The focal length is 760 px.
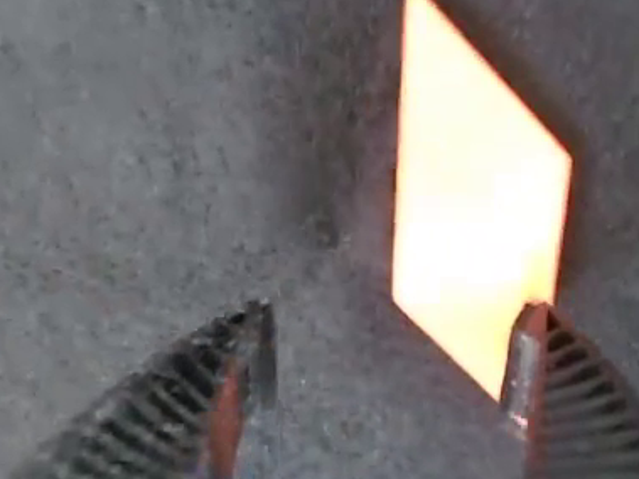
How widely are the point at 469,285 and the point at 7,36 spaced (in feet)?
0.28

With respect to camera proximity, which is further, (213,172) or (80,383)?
(80,383)

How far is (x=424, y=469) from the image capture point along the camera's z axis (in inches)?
5.82

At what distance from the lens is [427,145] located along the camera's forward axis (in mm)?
119

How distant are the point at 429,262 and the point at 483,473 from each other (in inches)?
1.88

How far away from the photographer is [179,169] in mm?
128

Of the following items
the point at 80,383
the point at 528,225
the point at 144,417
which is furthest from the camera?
the point at 80,383

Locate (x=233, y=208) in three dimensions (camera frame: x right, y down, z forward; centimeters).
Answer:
(-1.5, -0.5, 13.0)

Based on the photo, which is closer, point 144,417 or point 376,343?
point 144,417

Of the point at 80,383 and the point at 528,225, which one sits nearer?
the point at 528,225

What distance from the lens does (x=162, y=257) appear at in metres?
0.14

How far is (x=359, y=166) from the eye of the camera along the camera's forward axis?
0.12m

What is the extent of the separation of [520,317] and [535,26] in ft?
0.15

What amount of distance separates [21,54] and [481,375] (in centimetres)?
9.3

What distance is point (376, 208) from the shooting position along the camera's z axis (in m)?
0.13

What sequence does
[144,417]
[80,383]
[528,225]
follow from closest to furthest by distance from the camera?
[144,417], [528,225], [80,383]

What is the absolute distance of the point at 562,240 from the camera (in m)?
0.12

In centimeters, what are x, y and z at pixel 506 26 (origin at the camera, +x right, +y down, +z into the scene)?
(2.8, -3.2, 11.2)

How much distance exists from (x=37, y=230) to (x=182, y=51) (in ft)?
0.14

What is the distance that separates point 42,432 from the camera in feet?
0.51

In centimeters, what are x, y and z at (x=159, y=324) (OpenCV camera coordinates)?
(-2.9, 1.6, 14.1)

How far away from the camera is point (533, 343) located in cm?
11.0

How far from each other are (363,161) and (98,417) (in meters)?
0.06
